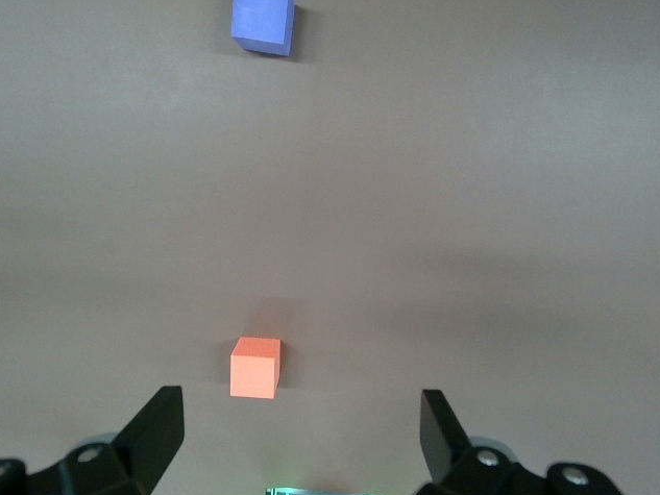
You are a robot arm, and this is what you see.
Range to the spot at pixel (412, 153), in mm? 537 mm
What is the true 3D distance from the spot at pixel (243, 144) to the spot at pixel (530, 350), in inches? 20.3 in
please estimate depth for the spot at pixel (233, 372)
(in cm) 55.5 cm
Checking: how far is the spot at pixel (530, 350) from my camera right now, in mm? 605 mm
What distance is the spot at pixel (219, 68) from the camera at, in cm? 51.3 cm
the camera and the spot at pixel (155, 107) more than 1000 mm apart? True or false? false
